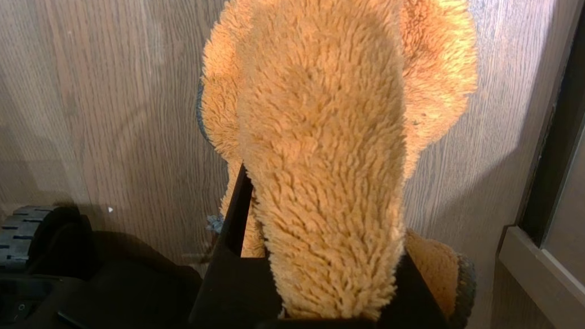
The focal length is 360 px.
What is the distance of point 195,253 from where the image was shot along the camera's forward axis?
21.99 inches

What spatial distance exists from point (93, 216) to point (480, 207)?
22.21 inches

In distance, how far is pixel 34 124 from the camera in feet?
1.535

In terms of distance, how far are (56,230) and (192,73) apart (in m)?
0.282

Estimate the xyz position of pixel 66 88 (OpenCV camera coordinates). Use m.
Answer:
(-0.291, -0.097, 0.446)

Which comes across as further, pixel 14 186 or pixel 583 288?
pixel 14 186

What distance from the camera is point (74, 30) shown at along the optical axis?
41.4 cm

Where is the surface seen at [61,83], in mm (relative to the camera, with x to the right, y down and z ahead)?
(-296, -103, 443)

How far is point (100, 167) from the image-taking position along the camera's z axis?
0.496 meters

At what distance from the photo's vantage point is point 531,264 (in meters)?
0.499

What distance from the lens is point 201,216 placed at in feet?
1.737

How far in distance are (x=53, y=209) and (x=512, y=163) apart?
0.616 m

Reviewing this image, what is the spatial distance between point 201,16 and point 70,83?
0.640 feet

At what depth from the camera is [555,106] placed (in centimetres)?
45.9

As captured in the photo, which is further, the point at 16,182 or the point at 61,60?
the point at 16,182

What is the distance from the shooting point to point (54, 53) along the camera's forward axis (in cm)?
42.7

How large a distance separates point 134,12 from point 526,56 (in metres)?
0.456

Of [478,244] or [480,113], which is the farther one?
[478,244]

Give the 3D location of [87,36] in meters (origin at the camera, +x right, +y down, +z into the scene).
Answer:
(-0.246, -0.154, 0.418)

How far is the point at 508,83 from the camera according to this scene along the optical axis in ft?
1.463

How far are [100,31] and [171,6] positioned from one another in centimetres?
9.5
